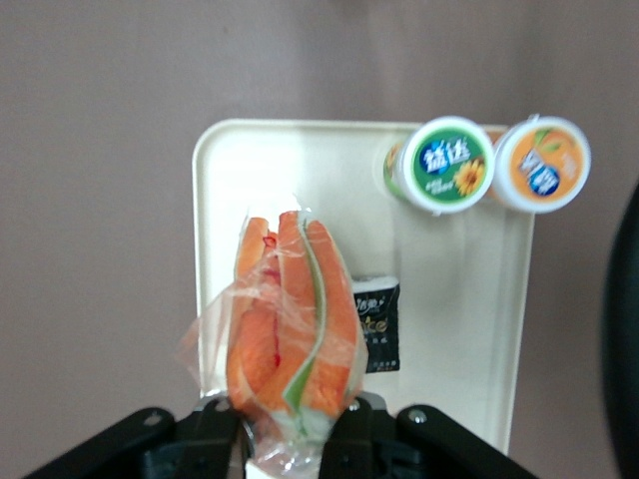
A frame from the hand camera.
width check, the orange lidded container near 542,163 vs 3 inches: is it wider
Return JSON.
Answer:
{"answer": false}
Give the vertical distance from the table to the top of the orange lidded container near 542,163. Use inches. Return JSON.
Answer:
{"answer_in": 3}
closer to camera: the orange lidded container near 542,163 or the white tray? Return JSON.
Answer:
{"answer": "orange lidded container"}
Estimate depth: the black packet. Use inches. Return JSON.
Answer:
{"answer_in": 11}
